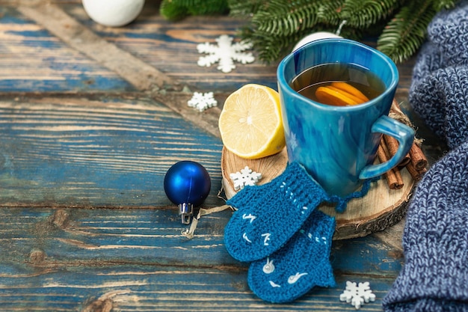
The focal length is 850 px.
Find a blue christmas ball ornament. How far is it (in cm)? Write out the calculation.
Location: (187, 186)
Endpoints: (186, 223), (188, 160)
Size in pixels = sqrt((188 - 186)**2 + (223 - 160)**2) = 63 px
True size ~ 4.7 cm
Depth = focal length * true size / size in pixels = 850 * 4.7 / 63 = 63.4 cm
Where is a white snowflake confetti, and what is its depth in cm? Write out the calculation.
Location: (224, 53)
Endpoints: (199, 52), (251, 53)
Size in pixels = sqrt((251 - 199)**2 + (53 - 52)**2) = 52 px
True size ~ 4.9 cm
Depth = focal length * true size / size in pixels = 850 * 4.9 / 52 = 80.1 cm
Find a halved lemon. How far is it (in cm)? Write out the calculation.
Location: (252, 122)
Endpoints: (250, 84), (254, 158)
Size in pixels = sqrt((254 - 250)**2 + (158 - 84)**2) = 74 px
True size ~ 5.6 cm
Depth = focal length * true size / size in pixels = 850 * 5.6 / 74 = 64.3 cm
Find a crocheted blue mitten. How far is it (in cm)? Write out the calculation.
Location: (271, 213)
Endpoints: (228, 251), (312, 178)
Size in pixels = sqrt((312 - 228)**2 + (251 - 178)**2) = 111 px
True size ~ 7.9 cm
Depth = focal length * true size / size in pixels = 850 * 7.9 / 111 = 60.5 cm
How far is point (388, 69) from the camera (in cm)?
58.2
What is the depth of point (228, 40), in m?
0.809
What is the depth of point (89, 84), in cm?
77.5
